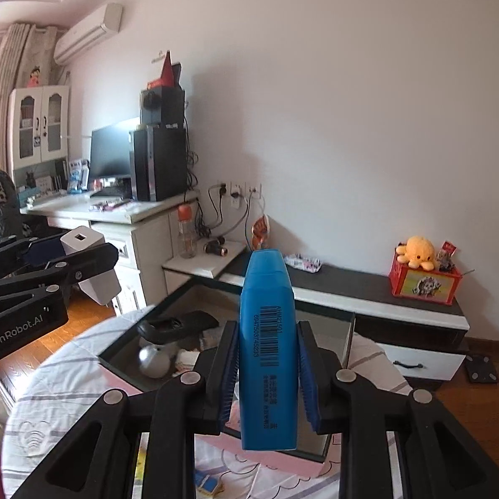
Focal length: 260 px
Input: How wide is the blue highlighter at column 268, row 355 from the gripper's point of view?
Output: 2.3cm
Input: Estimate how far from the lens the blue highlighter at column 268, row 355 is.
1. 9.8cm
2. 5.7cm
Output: 1.
